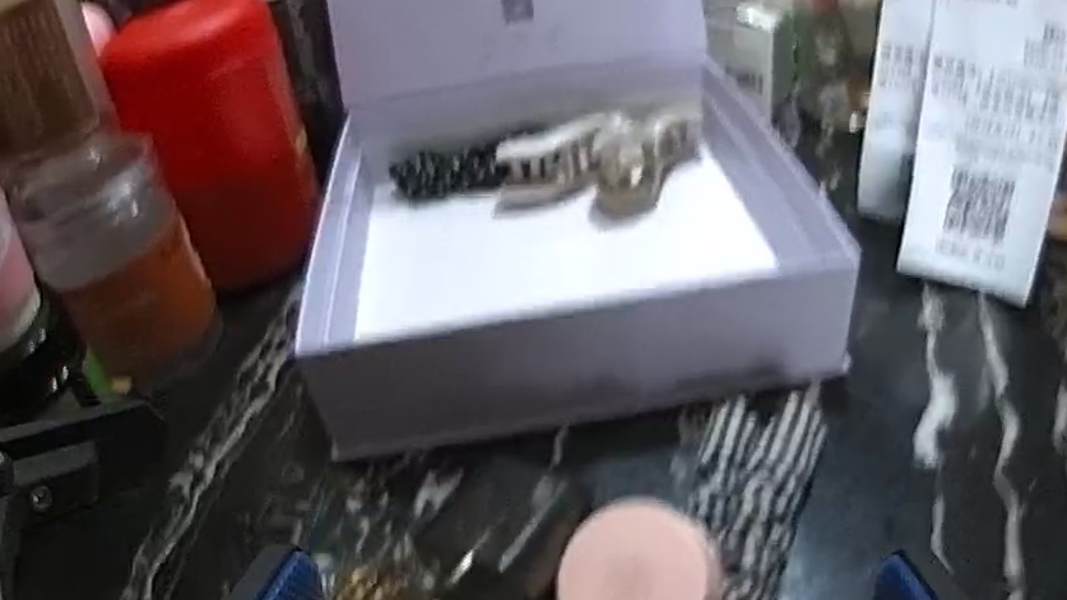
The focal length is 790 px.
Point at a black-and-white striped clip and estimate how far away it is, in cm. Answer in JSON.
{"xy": [762, 496], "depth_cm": 25.3}
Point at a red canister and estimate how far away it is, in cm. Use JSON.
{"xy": [221, 126], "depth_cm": 35.4}
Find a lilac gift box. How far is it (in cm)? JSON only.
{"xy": [578, 343], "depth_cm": 29.8}
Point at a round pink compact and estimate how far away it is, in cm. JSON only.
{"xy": [638, 598], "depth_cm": 22.7}
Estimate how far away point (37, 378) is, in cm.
27.2
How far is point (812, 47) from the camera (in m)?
0.513
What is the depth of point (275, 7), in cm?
42.8
